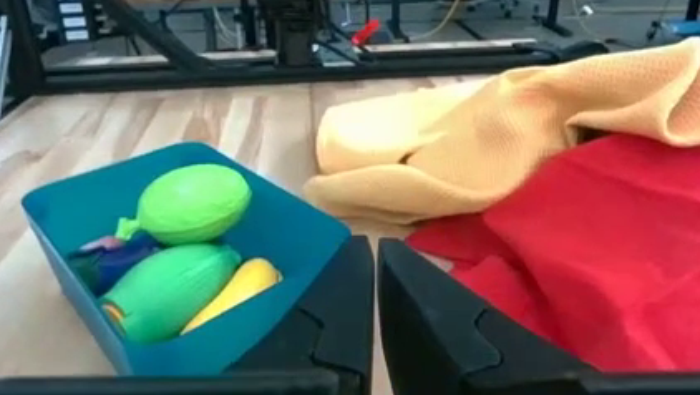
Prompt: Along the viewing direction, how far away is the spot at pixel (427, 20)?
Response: 4530 millimetres

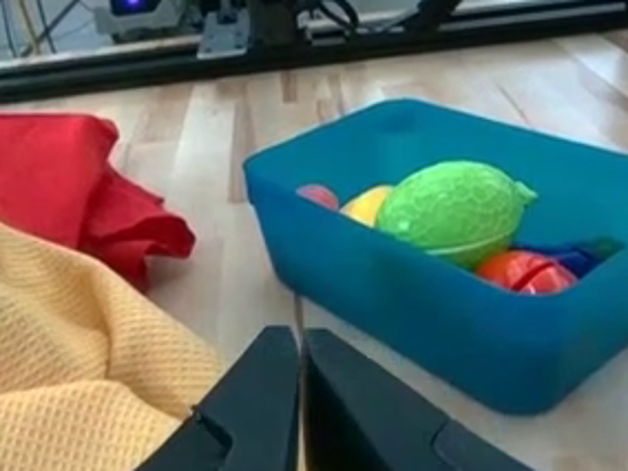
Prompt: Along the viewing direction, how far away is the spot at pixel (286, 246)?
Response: 390 millimetres

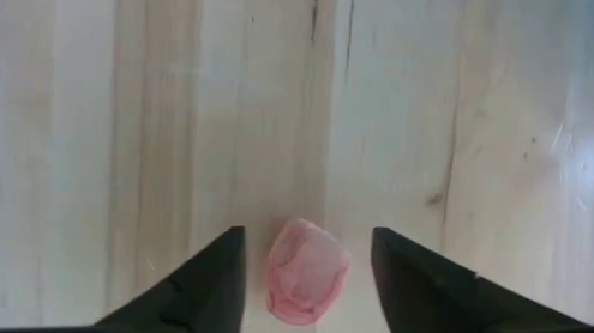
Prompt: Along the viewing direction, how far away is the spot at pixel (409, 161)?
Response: 137 millimetres

